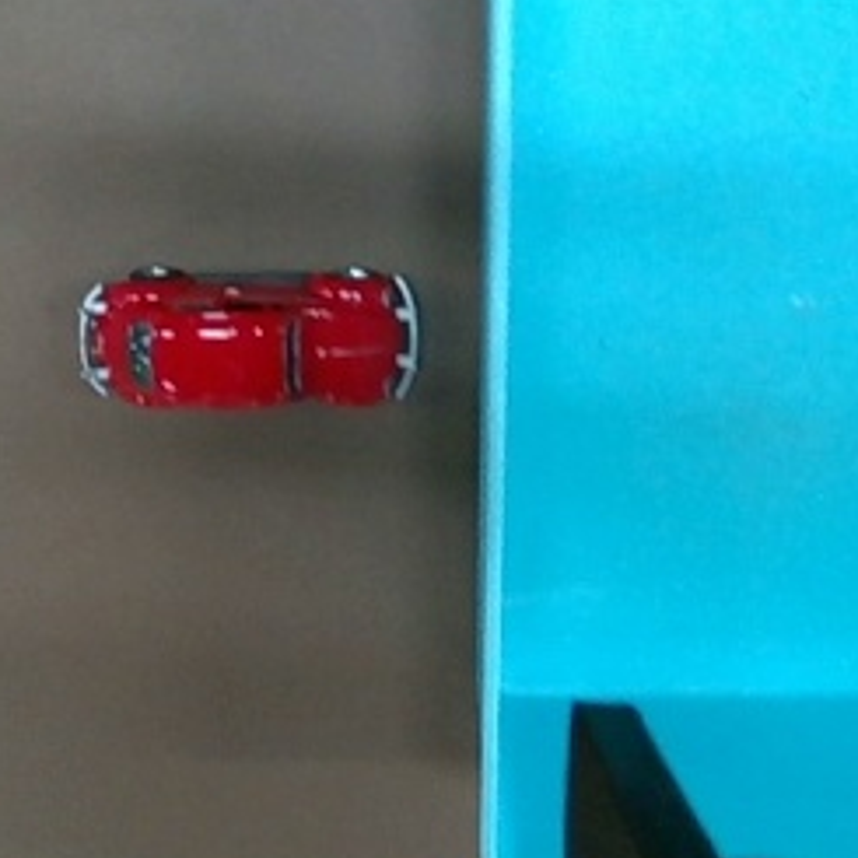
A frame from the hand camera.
the red beetle toy width across: 5 cm
Distance (the red beetle toy at pixel [246, 344], the blue box at pixel [789, 309]): 19 cm
length (the red beetle toy): 11 cm
